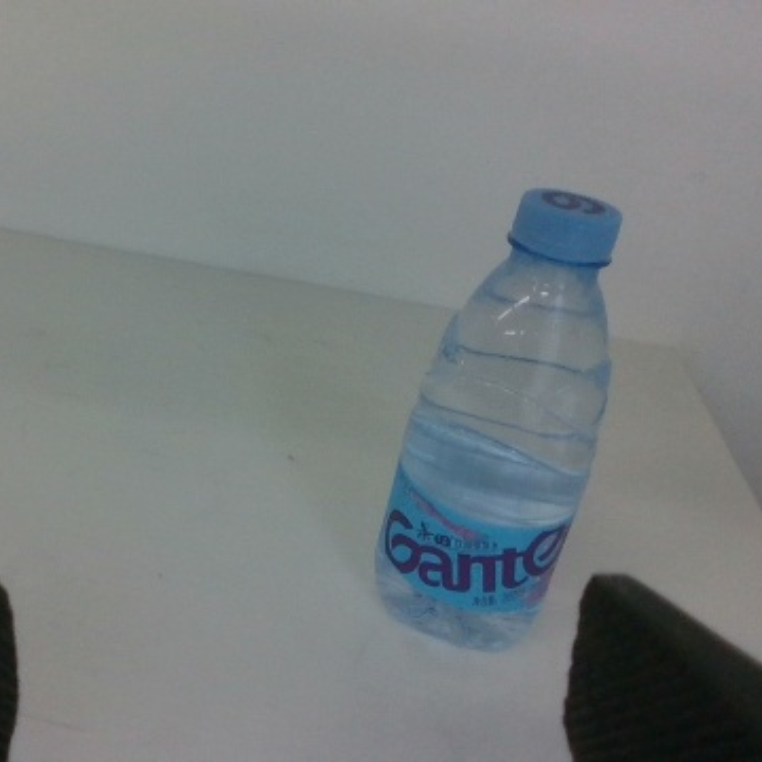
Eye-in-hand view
### Which way should I slide the crop box to centre the bottle at (500,432), right or left?
A) left
B) right
B

### Suppose the bottle at (500,432) and the blue cap at (568,225) traded containers that were each made to measure. Which would end up not fitting, the blue cap at (568,225) or the bottle at (500,432)?
A) the bottle
B) the blue cap
A

### From a fixed spot the same distance from both, which of the bottle at (500,432) or the blue cap at (568,225) would need less zoom to fill the frame?
A) the bottle
B) the blue cap
A

### Ranking the objects by how close they appear to the image's bottom edge, closest first, does the blue cap at (568,225) rank above the bottle at (500,432)?
A) yes
B) no
B

